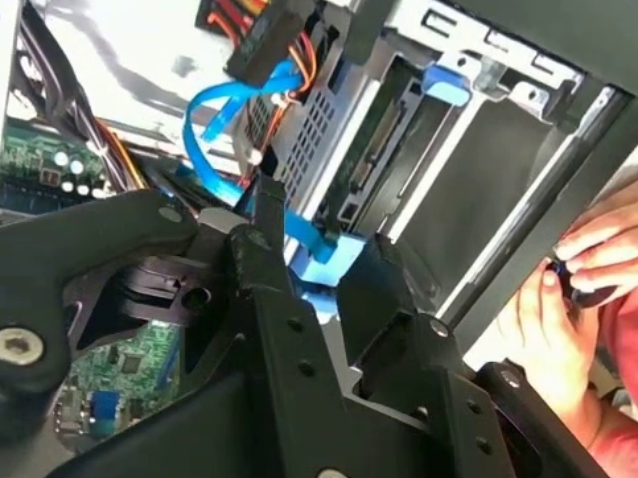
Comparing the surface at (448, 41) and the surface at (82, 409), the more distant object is the surface at (82, 409).
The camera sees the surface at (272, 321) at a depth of 9 centimetres.
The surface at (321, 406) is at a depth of 8 centimetres.
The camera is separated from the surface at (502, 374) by 12 centimetres.
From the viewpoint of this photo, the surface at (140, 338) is 41 centimetres away.
